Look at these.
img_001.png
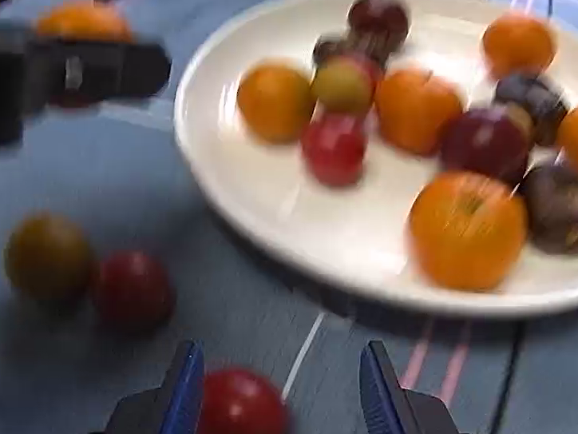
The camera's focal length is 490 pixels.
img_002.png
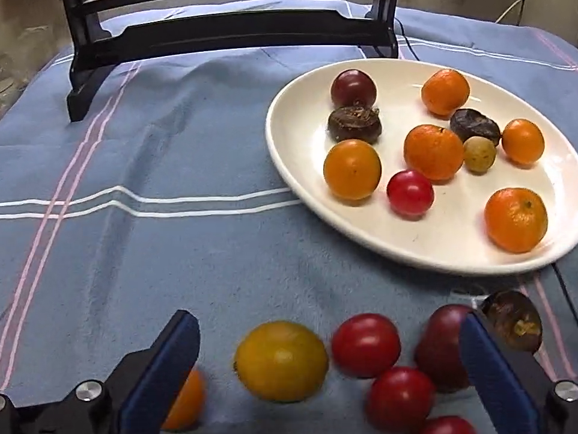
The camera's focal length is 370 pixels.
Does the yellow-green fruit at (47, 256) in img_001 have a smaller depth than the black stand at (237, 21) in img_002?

Yes.

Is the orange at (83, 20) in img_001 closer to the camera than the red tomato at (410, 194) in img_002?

Yes.

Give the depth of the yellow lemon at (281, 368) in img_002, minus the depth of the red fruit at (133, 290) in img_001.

-2.5 centimetres.

